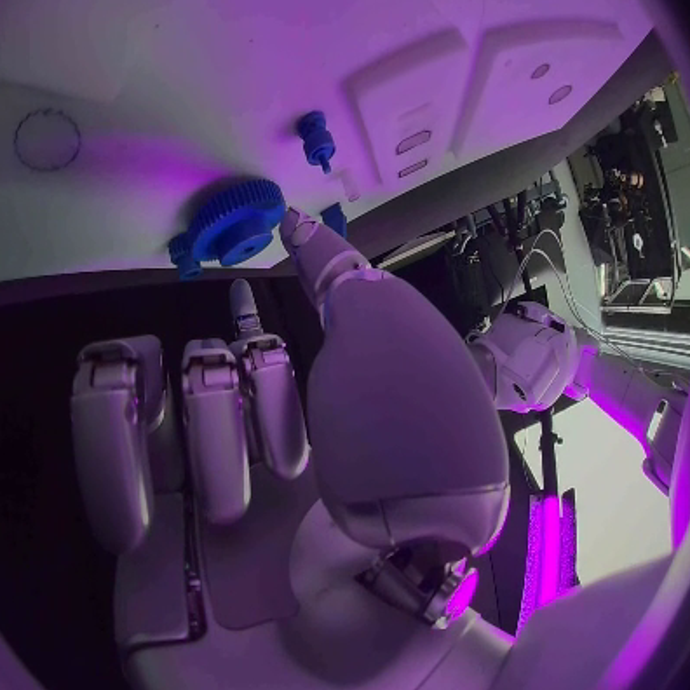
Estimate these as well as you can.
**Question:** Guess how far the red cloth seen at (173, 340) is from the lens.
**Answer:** I can't tell, because I don't see any red cloth.

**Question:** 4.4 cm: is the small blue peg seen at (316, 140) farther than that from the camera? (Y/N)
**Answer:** Y.

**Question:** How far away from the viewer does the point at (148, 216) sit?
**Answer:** That's 8.6 cm.

